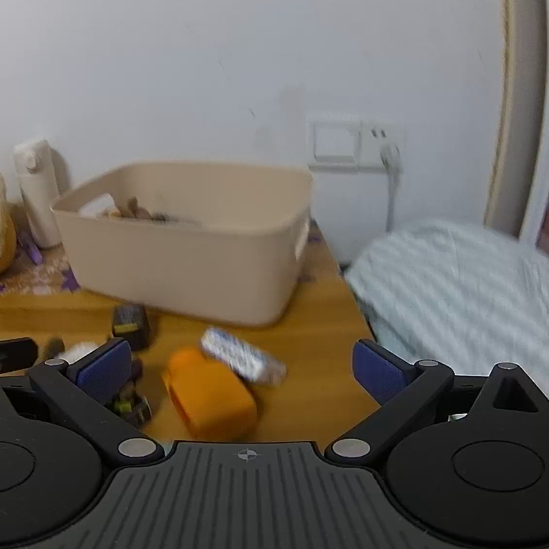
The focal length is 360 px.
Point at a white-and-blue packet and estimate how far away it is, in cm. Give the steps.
Pixel: (243, 354)
Opposite edges: (203, 334), (280, 381)
Span in pixels = sqrt((280 - 203)^2 + (381 - 334)^2) = 90 px
Real span: about 7.8 cm
Depth = focal length * real span / span in pixels = 360 * 7.8 / 90 = 31.2 cm
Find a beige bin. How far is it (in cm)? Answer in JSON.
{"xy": [190, 257], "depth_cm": 33.3}
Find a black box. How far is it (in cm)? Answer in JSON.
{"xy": [130, 320], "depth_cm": 34.1}
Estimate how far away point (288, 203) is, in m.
0.48
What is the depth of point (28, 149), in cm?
47.0
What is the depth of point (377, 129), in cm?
54.6
